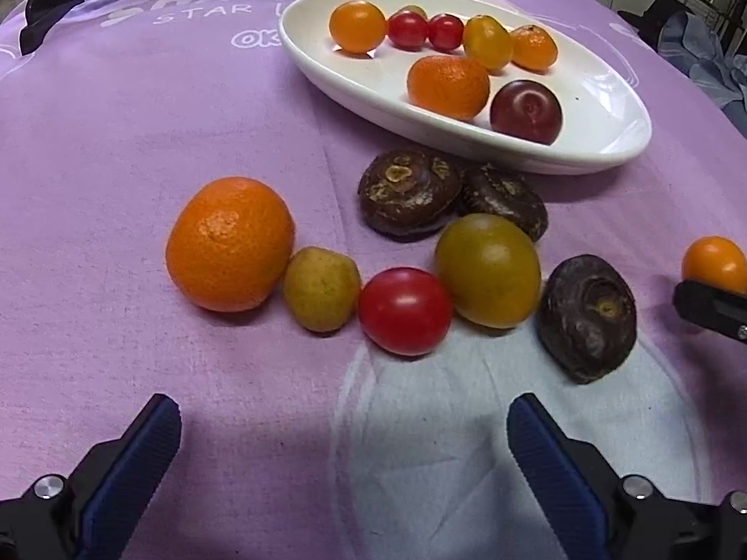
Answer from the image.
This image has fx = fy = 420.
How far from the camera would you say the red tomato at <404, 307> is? 13.0 cm
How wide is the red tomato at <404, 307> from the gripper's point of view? 3.0 cm
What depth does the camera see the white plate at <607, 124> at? 23.7 cm
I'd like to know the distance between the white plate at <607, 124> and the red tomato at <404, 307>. 22.9 cm
